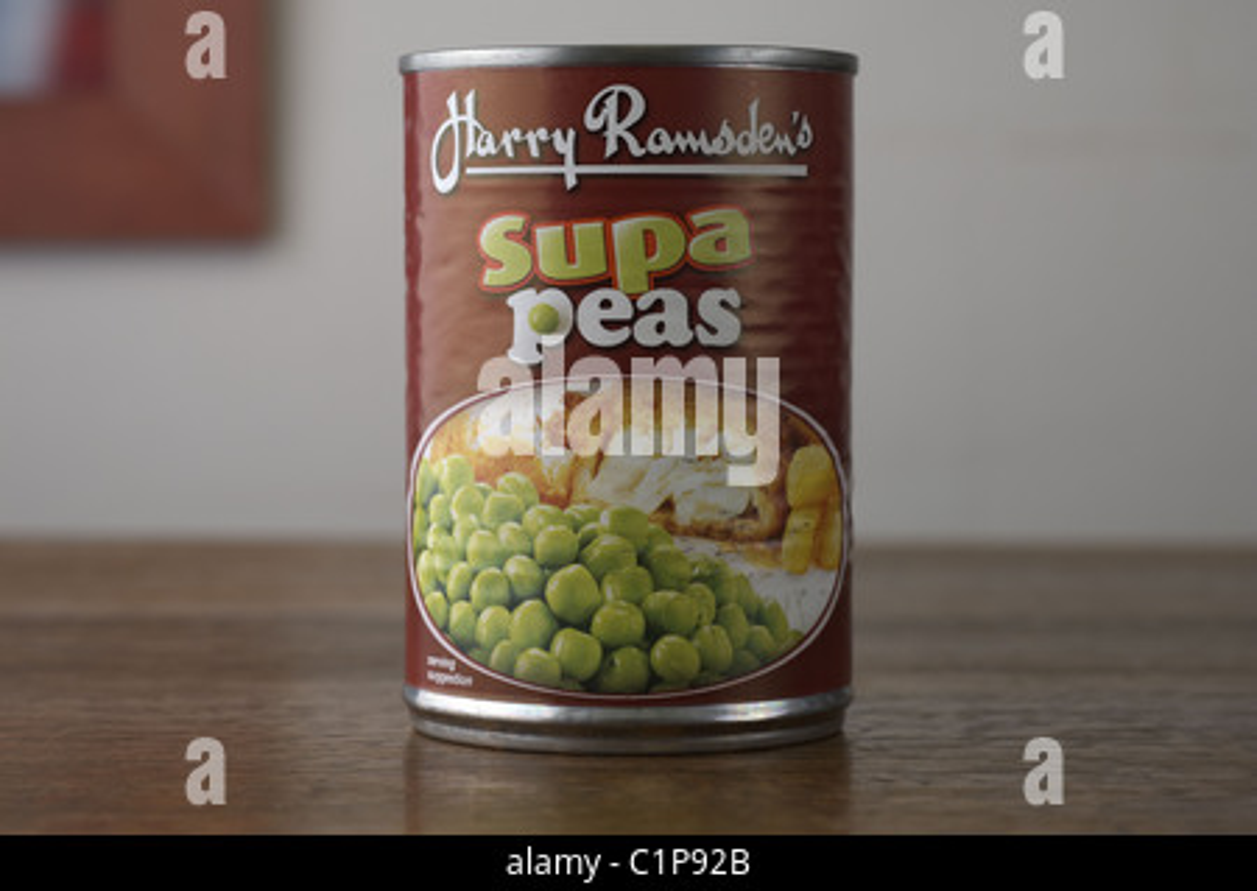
Tell me the distance from the viewpoint to the tin can at x=629, y=395. (Unit: cm)
About 47.6 cm
17 cm of clearance, enough for the tin can at x=629, y=395? (Y/N)
Y
What would a ruler say the tin can at x=629, y=395 is, lengthwise, in cm?
About 11.3 cm
What's the depth to the can bottom rim at x=627, y=724, in cm?
About 47.5 cm
